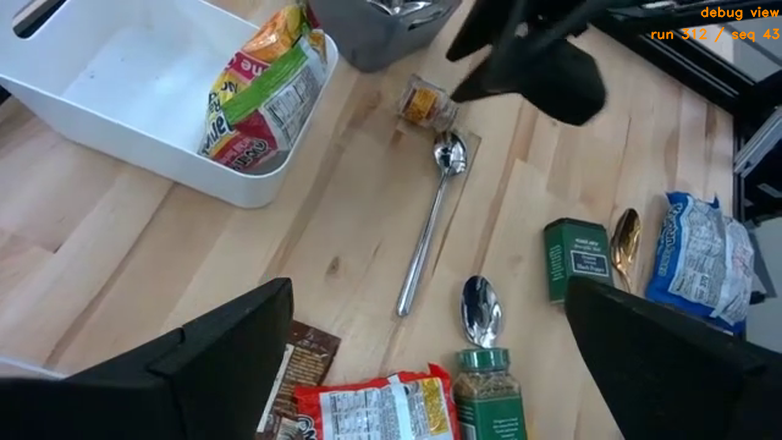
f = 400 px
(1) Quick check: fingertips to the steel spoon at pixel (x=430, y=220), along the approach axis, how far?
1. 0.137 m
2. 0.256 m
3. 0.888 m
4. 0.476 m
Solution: 2.
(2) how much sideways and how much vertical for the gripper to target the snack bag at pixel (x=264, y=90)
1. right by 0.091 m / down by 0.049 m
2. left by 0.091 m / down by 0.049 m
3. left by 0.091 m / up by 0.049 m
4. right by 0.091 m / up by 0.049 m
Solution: 3.
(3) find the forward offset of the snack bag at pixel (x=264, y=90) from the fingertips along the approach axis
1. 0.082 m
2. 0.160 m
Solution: 2.
